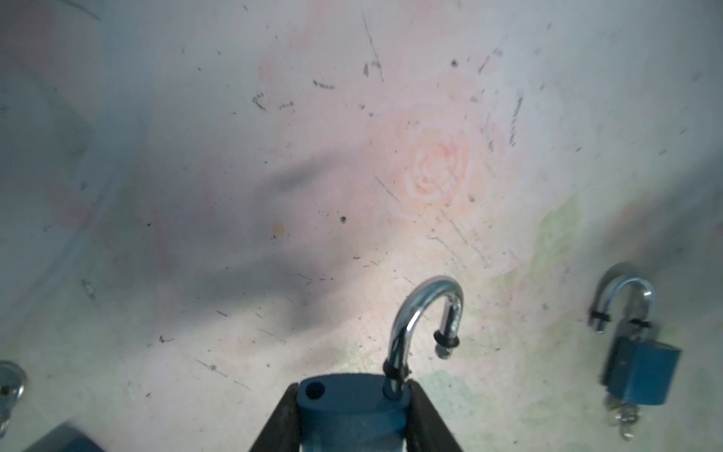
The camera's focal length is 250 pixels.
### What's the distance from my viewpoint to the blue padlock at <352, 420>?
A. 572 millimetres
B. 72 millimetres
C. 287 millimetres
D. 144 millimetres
B

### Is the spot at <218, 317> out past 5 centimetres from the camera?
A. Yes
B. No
A

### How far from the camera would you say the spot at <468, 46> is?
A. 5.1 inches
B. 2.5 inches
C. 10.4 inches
A

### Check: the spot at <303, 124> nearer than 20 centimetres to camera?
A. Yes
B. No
A

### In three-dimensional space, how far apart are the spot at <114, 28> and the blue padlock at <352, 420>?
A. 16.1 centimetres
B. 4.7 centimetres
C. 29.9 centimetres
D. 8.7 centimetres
A

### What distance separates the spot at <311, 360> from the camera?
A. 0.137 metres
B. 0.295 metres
A

